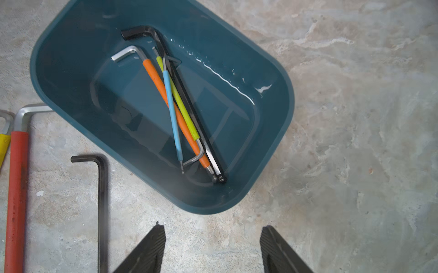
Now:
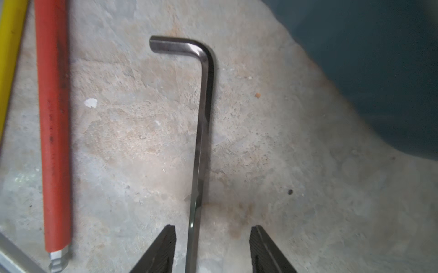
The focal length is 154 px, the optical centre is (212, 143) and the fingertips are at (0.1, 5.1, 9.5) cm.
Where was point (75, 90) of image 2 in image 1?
[31, 188]
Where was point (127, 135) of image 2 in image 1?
[61, 208]
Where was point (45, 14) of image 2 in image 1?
[15, 155]
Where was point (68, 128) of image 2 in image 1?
[24, 211]
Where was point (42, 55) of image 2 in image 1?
[11, 174]
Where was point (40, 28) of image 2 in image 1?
[12, 161]
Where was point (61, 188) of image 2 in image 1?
[17, 248]
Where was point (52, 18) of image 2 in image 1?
[19, 155]
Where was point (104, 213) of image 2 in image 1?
[45, 261]
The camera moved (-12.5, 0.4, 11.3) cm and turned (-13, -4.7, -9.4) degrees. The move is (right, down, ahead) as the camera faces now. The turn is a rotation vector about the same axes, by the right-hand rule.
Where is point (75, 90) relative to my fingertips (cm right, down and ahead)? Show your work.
In image 1: (31, 188)
Lens distortion: small, but non-square pixels can throw off triangulation
Depth ~ 11.2 cm
Right of the camera ~ -10.0 cm
Down from the camera ~ -3.7 cm
Offset = (right, down, depth) - fingertips = (-10.0, -3.7, 11.2) - (0.1, 5.1, 9.5) = (-10.1, -8.8, 1.7) cm
Is that point where the fingertips would close? no
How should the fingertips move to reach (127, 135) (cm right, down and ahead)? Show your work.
In image 1: (61, 208)
Lens distortion: small
Corrected for the turn = (61, 208) rotated by (13, 4.7, 9.4) degrees = (85, 146)
Shift in x = 85 - 127 = -42 px
Pixels from centre = 85 - 212 = -127 px
Depth = (focal length * move right - pixels from centre * move ahead) / shift = (154 * (-12.5) - (-127) * 11.3) / (-42) = (-1925 - (-1435.1)) / (-42) = -489.9 / (-42) = 11.7 cm
Right of the camera = (x - centre x) * depth / focal length = (127 - 212) * 11.7 / 154 = -6.5 cm
Down from the camera = (y - centre y) * depth / focal length = (135 - 143) * 11.7 / 154 = -0.6 cm
Offset = (right, down, depth) - fingertips = (-6.5, -0.6, 11.7) - (0.1, 5.1, 9.5) = (-6.6, -5.7, 2.2) cm
Is that point where the fingertips would close? no
